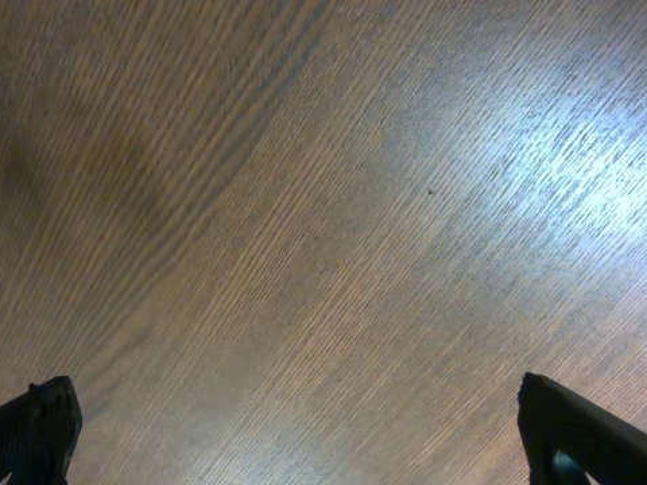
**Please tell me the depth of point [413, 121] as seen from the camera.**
202 mm.

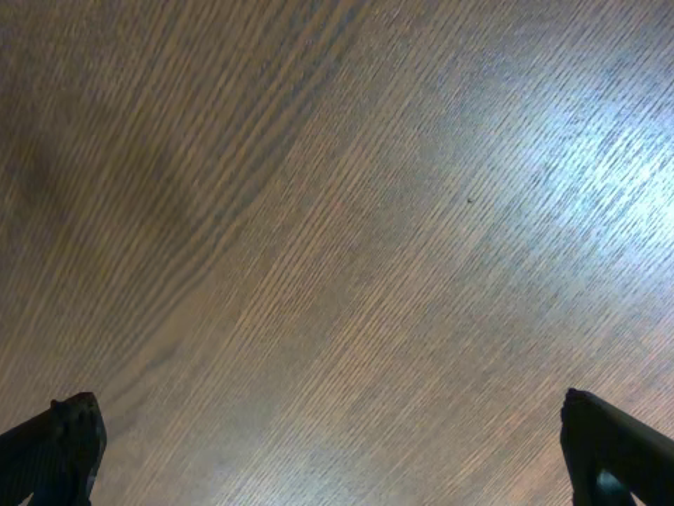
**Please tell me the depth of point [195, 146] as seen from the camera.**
195 mm.

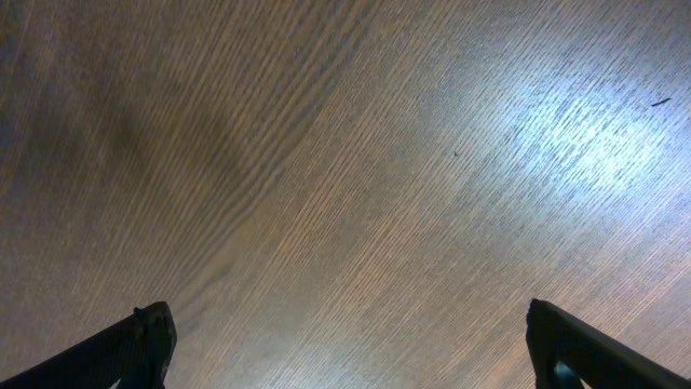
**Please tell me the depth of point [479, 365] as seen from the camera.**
273 mm.

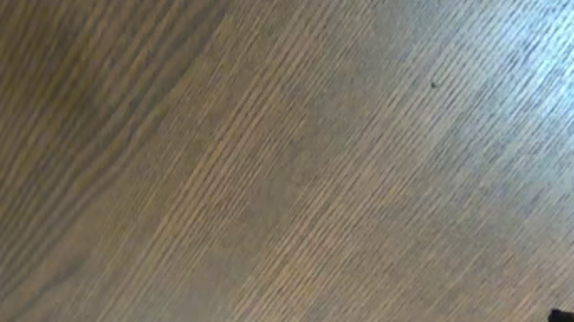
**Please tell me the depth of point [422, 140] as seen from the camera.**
222 mm.

